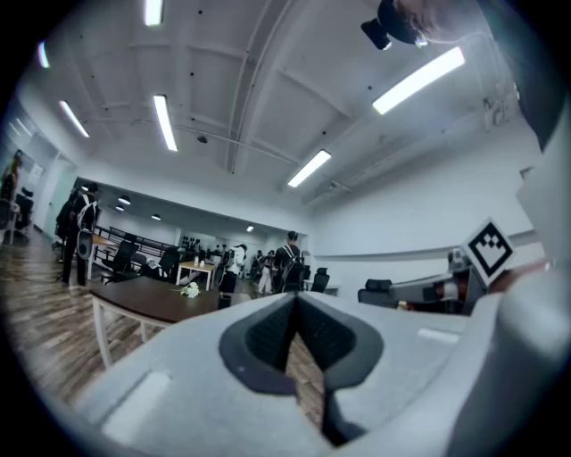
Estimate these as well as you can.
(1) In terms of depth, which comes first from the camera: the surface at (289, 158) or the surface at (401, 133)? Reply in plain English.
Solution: In this photo, of the surface at (289, 158) and the surface at (401, 133), the one closer to the camera is the surface at (401, 133).
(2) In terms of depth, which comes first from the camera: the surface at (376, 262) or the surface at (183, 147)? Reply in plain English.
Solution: In this photo, of the surface at (376, 262) and the surface at (183, 147), the one closer to the camera is the surface at (376, 262).
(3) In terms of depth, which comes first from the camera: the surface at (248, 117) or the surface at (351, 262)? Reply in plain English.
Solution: In this photo, of the surface at (248, 117) and the surface at (351, 262), the one closer to the camera is the surface at (248, 117).
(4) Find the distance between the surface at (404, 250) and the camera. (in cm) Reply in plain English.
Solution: In this image, the depth of the surface at (404, 250) is roughly 204 cm.
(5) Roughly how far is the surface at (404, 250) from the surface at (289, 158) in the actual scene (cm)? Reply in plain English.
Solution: Straight-line distance, the surface at (404, 250) to the surface at (289, 158): 327 cm.
